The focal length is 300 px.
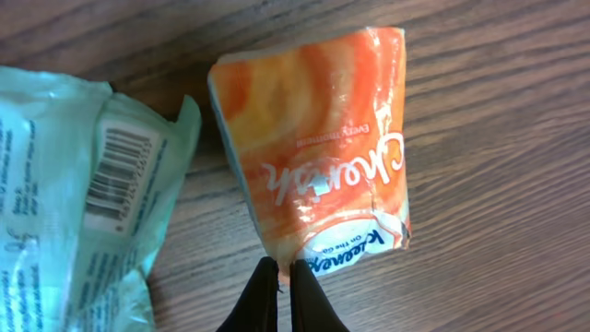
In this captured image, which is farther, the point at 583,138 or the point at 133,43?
the point at 583,138

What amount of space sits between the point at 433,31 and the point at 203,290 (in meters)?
0.136

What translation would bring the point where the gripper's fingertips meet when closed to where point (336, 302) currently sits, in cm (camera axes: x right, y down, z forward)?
(2.2, 3.2, 4.9)

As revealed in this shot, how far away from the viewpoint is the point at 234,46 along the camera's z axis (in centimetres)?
9.6

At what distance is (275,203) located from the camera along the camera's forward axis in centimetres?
8.2

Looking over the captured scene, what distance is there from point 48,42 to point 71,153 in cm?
3.6

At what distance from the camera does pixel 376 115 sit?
79 millimetres

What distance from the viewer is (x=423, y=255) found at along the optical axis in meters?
0.144

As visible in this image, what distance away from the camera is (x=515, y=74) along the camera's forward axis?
4.62 inches

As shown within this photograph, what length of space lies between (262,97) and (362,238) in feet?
0.168

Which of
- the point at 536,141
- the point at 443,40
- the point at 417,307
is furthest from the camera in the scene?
the point at 417,307

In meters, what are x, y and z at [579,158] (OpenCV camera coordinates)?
(0.135, -0.003, 0.139)

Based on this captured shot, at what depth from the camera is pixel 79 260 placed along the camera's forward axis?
3.16 inches

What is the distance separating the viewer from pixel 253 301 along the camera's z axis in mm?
65

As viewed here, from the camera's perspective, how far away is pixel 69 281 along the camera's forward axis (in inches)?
3.19

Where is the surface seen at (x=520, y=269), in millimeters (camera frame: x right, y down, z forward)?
(123, 57, 160)

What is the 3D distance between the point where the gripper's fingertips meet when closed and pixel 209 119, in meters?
0.058

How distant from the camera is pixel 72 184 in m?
0.078

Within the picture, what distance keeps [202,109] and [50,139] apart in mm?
42

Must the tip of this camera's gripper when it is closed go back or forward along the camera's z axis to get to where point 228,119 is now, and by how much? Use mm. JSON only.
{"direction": "back", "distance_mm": 19}

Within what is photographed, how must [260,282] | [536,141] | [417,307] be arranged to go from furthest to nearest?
[417,307], [536,141], [260,282]

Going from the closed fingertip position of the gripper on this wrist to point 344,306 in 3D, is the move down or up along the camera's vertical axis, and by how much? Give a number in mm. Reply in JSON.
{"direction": "down", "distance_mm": 35}

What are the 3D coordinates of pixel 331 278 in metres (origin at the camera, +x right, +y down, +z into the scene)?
(0.018, 0.052, 0.138)

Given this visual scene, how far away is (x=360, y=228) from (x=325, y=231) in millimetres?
11

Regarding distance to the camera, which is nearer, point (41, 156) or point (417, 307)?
point (41, 156)

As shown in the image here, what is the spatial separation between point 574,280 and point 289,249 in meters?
0.191

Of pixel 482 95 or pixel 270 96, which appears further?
pixel 482 95
